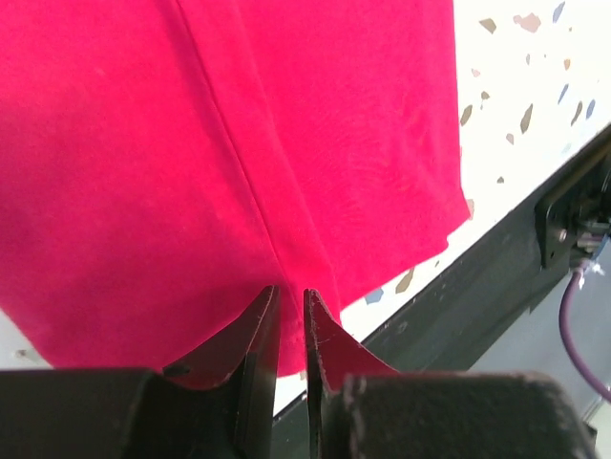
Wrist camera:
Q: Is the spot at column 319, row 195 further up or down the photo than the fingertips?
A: The spot at column 319, row 195 is further up in the photo.
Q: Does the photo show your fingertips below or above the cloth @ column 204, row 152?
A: The fingertips appear below the cloth @ column 204, row 152 in the photo.
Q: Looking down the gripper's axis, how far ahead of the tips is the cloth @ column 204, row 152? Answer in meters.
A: Estimated 0.029 meters.
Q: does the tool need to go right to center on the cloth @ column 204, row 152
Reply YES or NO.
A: NO
